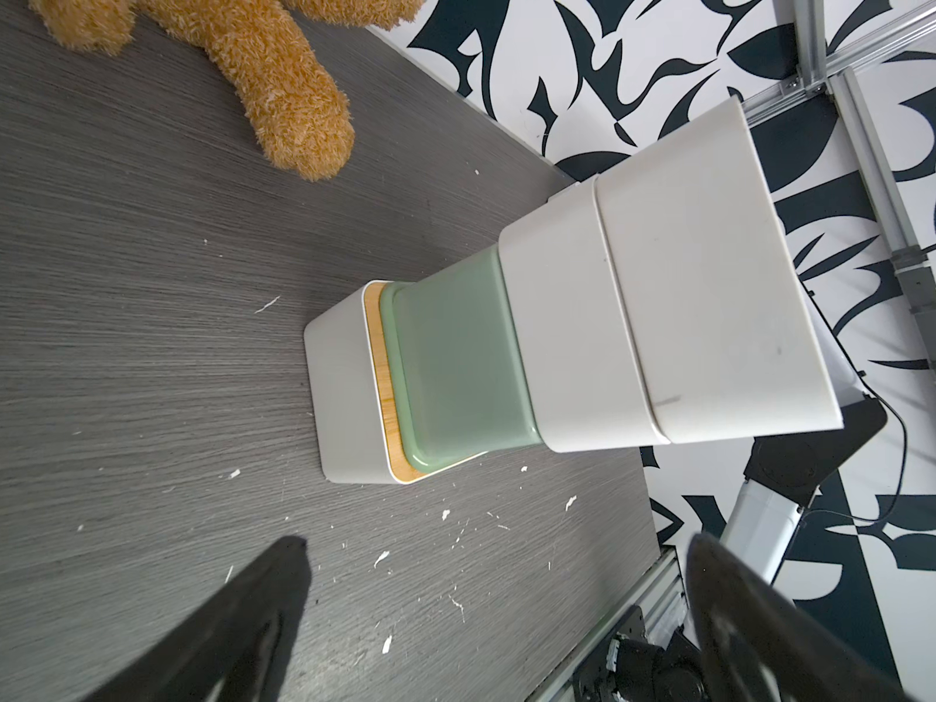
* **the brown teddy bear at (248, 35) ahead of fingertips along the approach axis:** 10 in.
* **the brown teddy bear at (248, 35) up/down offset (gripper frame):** Up: 6 in.
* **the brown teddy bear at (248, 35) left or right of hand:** Left.
